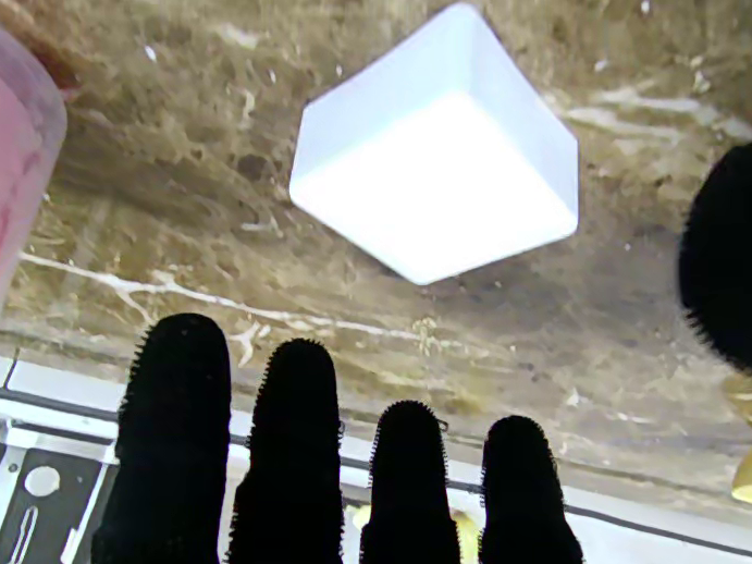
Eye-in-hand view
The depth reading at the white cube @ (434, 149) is 138 mm.
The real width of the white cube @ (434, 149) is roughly 64 mm.
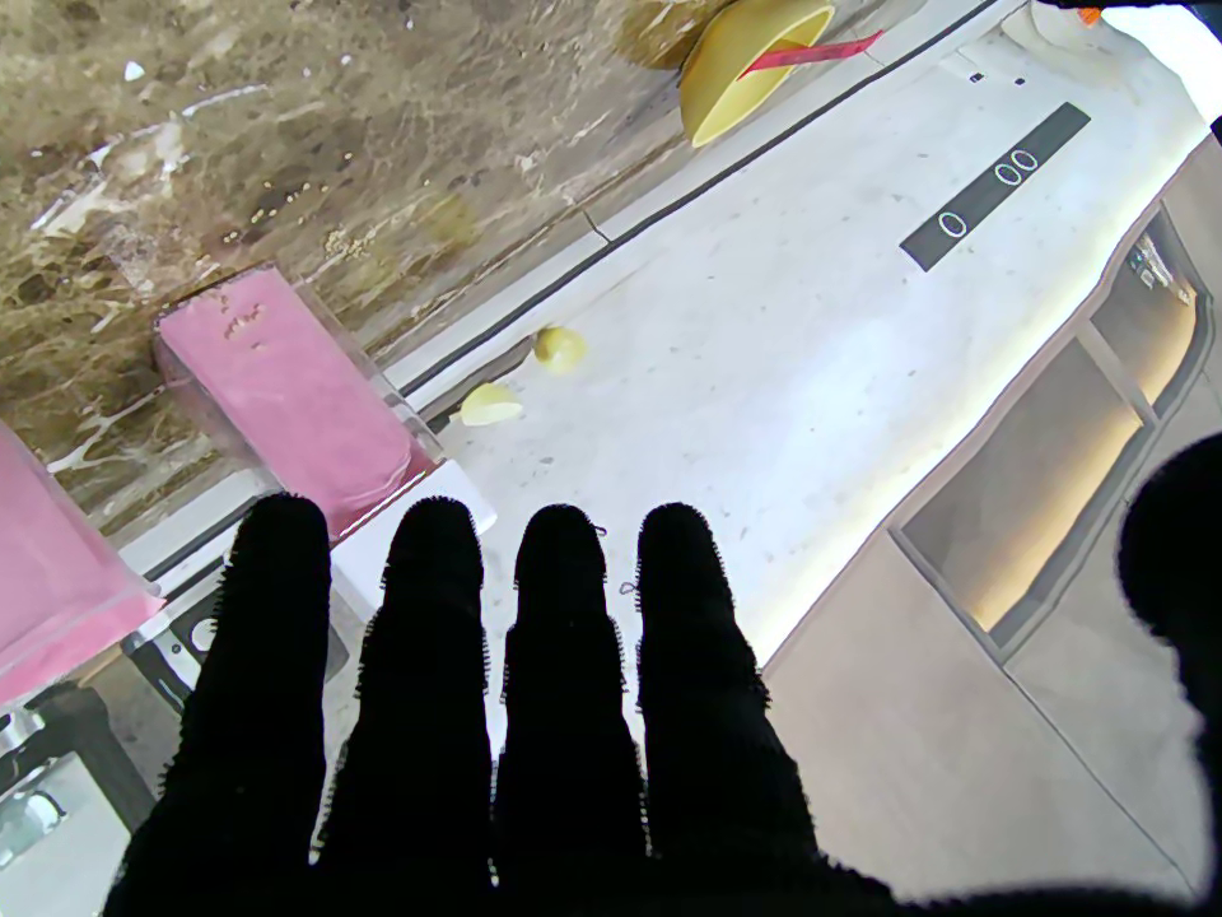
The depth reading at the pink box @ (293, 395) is 257 mm.
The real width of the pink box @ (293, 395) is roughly 64 mm.
